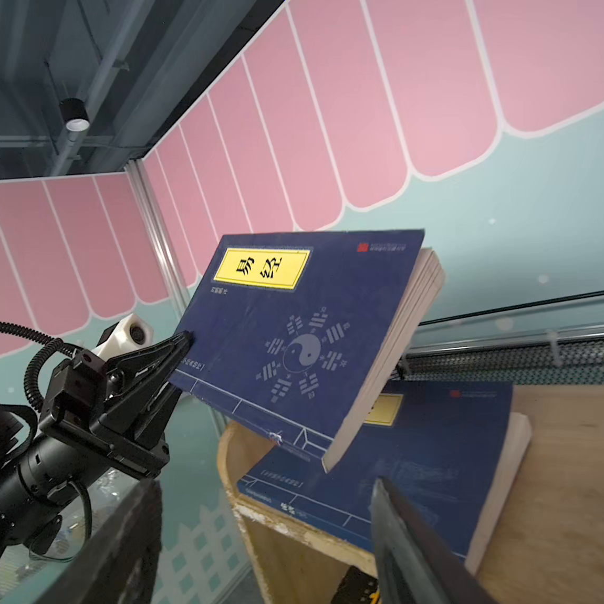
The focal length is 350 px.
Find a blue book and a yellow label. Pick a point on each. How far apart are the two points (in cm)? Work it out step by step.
Blue book: pixel (307, 307), depth ≈ 22.0 cm
Yellow label: pixel (258, 268), depth ≈ 26.8 cm
Gap across the image ≈ 4.2 cm
Depth gap = 26.8 − 22.0 = 4.8 cm
Straight-line distance = √(gap across the image² + depth gap²) = √(4.2² + 4.8²) = 6.4 cm
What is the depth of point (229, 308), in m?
0.267
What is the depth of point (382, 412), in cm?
28.7
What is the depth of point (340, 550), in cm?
21.4
